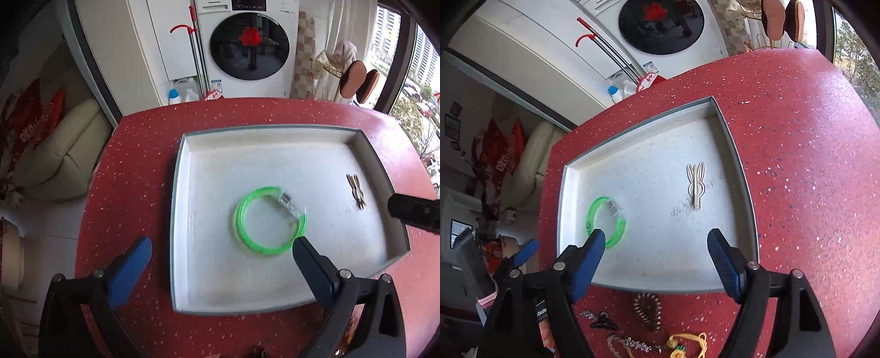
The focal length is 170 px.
### What is the Euclidean distance between the washing machine near <247, 50> and pixel <221, 107>?
(A) 45.7 cm
(B) 83.7 cm
(B) 83.7 cm

### Compute the depth of the washing machine near <247, 50> in camera coordinates.
(A) 38.7 cm
(B) 76.2 cm
(B) 76.2 cm

### Does the red speckled table near <132, 171> lie beyond 41 cm of the camera?
(A) Yes
(B) No
(B) No

### Let me know the depth of pixel <285, 251>.
(A) 9.1 cm
(B) 16.0 cm
(C) 5.1 cm
(B) 16.0 cm

### Relative to the camera, is pixel <136, 129> farther off than pixel <135, 322>?
(A) No
(B) Yes
(B) Yes

### How far is the red speckled table near <132, 171> away from the white tray near <220, 171>?
(A) 30.9 cm
(B) 20.9 cm
(C) 14.1 cm
(D) 45.7 cm
(C) 14.1 cm

### Tell me the distance from the viewpoint to the white tray near <220, 171>.
(A) 46.6 cm
(B) 21.8 cm
(C) 10.2 cm
(D) 99.7 cm
(B) 21.8 cm

### which of pixel <363, 148> and pixel <221, 107> does the camera see from farther away
(A) pixel <363, 148>
(B) pixel <221, 107>
(B) pixel <221, 107>

